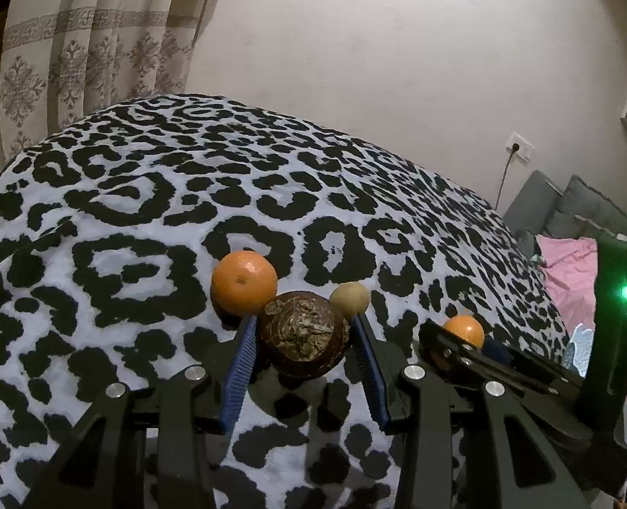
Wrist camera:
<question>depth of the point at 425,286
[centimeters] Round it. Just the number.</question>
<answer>25</answer>
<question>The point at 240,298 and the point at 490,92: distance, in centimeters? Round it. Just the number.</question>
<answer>132</answer>
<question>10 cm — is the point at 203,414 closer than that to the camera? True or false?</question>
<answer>True</answer>
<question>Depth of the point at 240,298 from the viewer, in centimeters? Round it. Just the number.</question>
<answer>15</answer>
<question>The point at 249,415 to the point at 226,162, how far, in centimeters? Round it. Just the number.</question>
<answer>23</answer>
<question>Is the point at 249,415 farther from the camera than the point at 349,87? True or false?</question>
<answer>False</answer>
